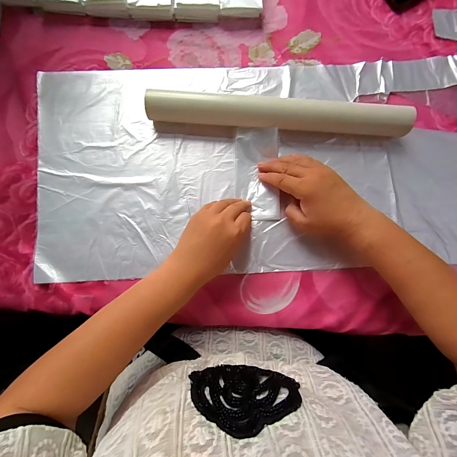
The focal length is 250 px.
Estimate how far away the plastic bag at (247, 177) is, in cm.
34.6
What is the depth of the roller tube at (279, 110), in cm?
33.9
